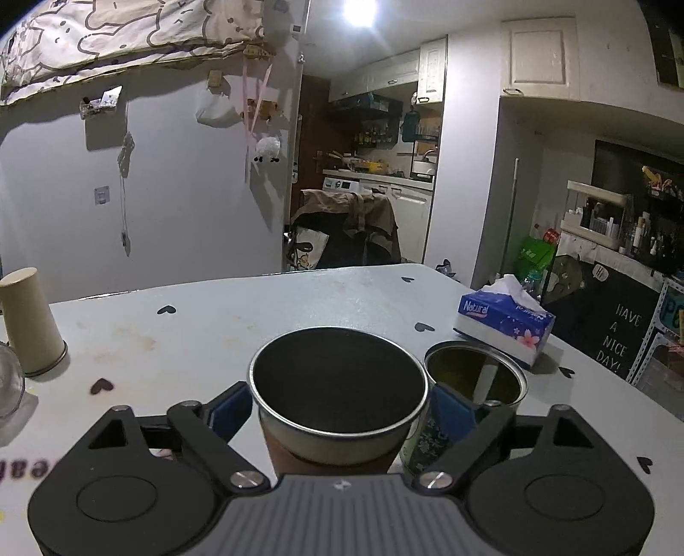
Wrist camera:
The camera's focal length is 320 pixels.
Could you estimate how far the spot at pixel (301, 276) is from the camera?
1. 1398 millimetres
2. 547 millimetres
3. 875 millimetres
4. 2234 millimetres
2. 547 millimetres
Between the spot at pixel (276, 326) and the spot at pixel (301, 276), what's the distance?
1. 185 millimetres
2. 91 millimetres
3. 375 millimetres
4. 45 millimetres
1. 185 millimetres
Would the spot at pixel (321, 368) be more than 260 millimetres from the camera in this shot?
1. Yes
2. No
2. No
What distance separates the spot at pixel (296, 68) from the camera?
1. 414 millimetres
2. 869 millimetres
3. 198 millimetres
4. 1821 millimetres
2. 869 millimetres
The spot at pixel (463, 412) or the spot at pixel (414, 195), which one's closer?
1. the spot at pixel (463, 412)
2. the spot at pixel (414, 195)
1. the spot at pixel (463, 412)
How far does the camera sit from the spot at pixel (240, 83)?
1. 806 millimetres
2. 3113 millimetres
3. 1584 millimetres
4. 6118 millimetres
1. 806 millimetres
